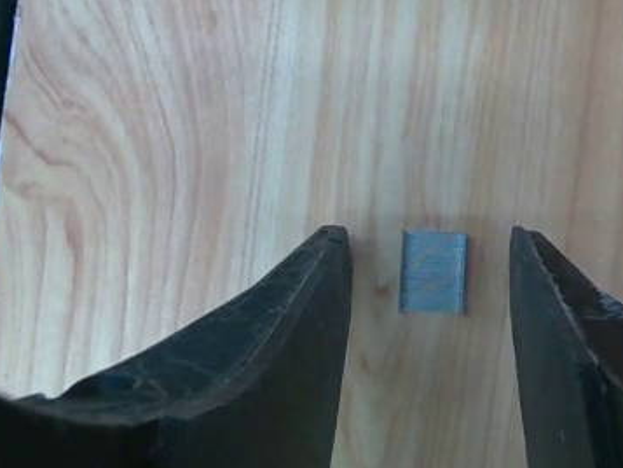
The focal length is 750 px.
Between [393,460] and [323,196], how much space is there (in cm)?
5.5

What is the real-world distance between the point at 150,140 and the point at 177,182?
0.033 feet

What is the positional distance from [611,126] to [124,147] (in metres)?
0.101

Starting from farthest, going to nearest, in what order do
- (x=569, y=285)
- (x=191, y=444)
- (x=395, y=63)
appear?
(x=395, y=63) → (x=569, y=285) → (x=191, y=444)

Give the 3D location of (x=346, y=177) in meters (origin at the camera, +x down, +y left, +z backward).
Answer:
(-0.012, -0.008, -0.155)

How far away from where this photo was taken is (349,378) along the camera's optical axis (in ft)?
0.511

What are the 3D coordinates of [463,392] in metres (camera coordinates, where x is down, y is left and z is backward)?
(0.032, -0.031, -0.153)

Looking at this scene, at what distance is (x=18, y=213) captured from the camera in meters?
0.162

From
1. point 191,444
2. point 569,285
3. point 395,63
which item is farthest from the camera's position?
point 395,63

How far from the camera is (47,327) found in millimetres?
162

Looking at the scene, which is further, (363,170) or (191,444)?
(363,170)

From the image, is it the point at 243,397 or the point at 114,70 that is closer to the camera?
the point at 243,397

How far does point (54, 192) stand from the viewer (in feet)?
0.528

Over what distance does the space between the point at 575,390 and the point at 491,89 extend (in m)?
0.087

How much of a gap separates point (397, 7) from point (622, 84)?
0.165 ft

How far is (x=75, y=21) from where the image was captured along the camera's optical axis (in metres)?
0.159

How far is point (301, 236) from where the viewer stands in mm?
156

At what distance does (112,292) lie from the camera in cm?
16.0

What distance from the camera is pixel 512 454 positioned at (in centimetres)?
15.3

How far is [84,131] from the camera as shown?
0.524 feet

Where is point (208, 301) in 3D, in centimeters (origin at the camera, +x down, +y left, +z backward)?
(1.3, 2.0, -15.8)

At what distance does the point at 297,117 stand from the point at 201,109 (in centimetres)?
2.0
